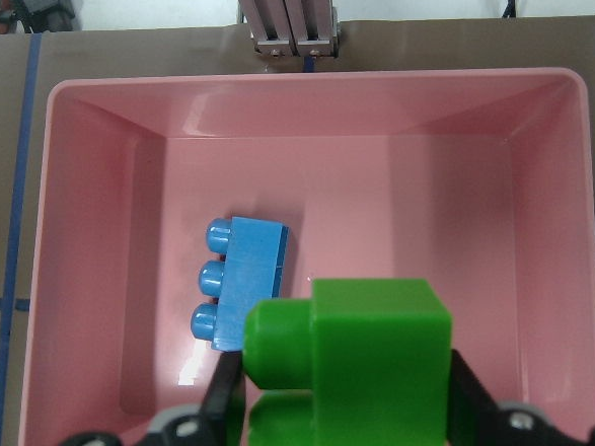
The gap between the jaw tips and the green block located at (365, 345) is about four centimetres.
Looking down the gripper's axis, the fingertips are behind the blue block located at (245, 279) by seventeen centimetres.
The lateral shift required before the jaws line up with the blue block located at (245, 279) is five centimetres to the left.
